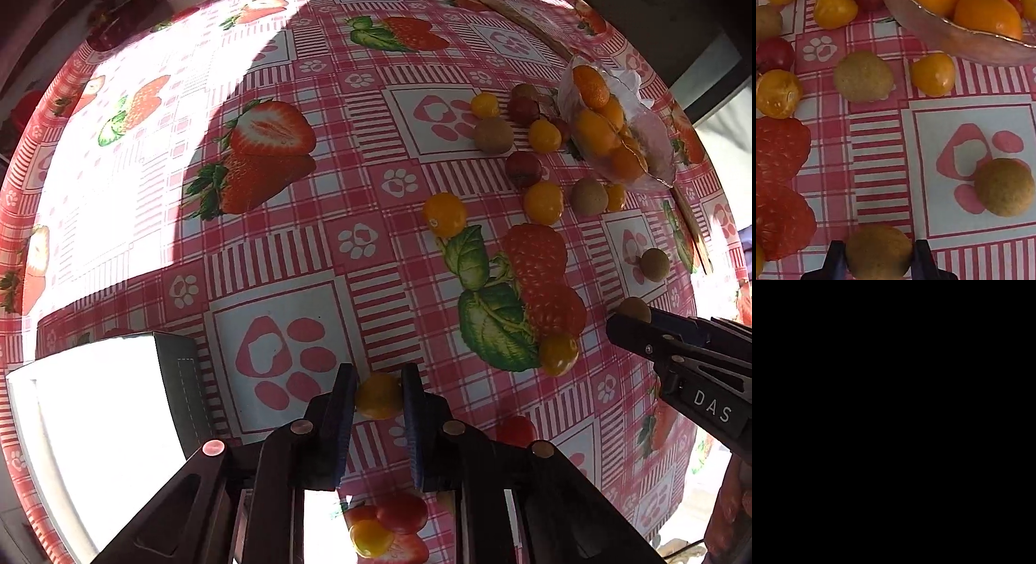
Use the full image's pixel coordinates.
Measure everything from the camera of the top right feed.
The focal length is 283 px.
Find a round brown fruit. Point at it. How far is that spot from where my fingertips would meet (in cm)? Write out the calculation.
Where the fingertips would meet: pixel (879, 256), depth ≈ 12.9 cm
Round brown fruit: pixel (879, 255), depth ≈ 10.9 cm
Ahead = object depth - fingertip depth = 10.9 - 12.9 = -2.0 cm
Right of the fingertips ≈ 0.0 cm
Down from the fingertips ≈ -0.6 cm
Distance = √(ahead² + right² + down²) = √((-2.0)² + 0.0² + (-0.6)²) = 2.1 cm
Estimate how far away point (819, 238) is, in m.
0.132
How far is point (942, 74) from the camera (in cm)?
12.0
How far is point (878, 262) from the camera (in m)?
0.109
